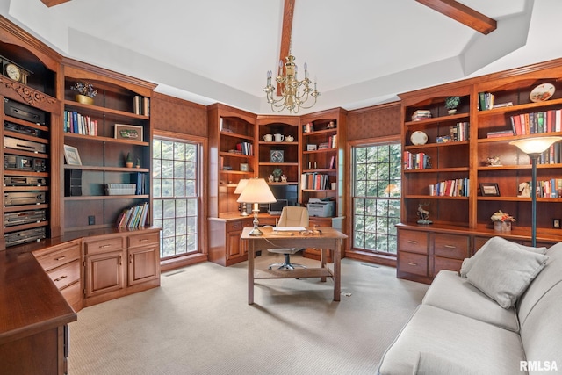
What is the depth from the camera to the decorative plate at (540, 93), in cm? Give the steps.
Edges: (529, 96), (555, 89)
Physical size across the view ≈ 32.5 cm
Size in pixels = √((555 − 529)² + (96 − 89)²) = 27 px
Focal length ≈ 270 px
Depth = focal length × physical size ÷ size in pixels = 270 × 32.5 ÷ 27 = 325.0 cm
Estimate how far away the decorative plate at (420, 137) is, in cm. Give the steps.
Edges: (409, 138), (428, 138)
Physical size across the view ≈ 27.3 cm
Size in pixels = 428 − 409 = 19 px
Depth = focal length × physical size ÷ size in pixels = 270 × 27.3 ÷ 19 = 387.9 cm
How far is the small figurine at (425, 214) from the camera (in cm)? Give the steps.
Edges: (423, 204), (423, 224)
Physical size across the view ≈ 30.8 cm
Size in pixels = 224 − 204 = 20 px
Depth = focal length × physical size ÷ size in pixels = 270 × 30.8 ÷ 20 = 415.8 cm
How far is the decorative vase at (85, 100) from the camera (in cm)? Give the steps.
Edges: (75, 97), (93, 102)
Physical size across the view ≈ 22.5 cm
Size in pixels = √((93 − 75)² + (102 − 97)²) = 19 px
Depth = focal length × physical size ÷ size in pixels = 270 × 22.5 ÷ 19 = 319.7 cm
